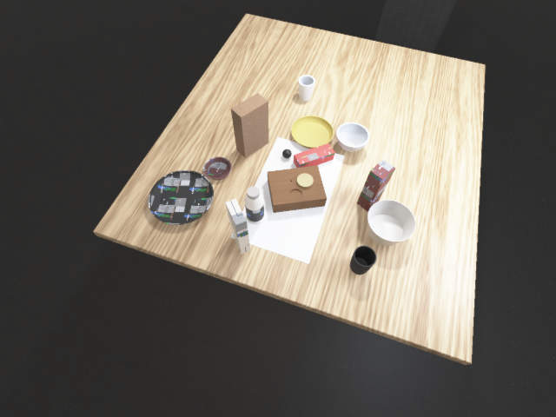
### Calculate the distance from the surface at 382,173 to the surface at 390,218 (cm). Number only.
16.1

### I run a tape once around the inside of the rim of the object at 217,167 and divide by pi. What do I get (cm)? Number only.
7.4

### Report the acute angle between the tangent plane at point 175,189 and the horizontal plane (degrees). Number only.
0

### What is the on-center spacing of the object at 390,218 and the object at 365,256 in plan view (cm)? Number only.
12.9

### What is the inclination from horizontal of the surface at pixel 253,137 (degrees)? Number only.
90

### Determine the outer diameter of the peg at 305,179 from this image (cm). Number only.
4.5

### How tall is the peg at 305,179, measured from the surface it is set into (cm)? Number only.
0.7

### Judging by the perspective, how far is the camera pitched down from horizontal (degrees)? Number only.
60

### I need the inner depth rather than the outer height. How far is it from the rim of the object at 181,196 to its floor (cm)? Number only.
1.6

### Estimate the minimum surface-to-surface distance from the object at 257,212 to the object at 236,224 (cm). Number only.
3.1

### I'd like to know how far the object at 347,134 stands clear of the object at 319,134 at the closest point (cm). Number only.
1.6

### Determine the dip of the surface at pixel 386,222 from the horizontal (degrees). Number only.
0

